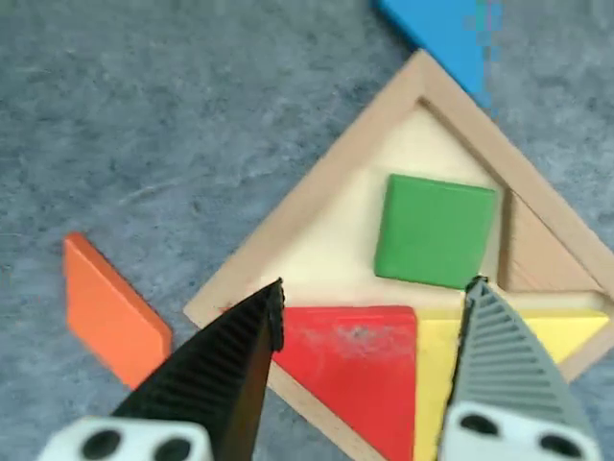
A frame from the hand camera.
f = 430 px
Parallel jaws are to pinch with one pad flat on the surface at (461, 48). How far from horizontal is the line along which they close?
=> 82 deg
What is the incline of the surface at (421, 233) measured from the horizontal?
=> 3 deg
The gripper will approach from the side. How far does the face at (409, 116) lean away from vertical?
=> 67 deg
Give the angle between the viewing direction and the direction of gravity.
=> 13 deg
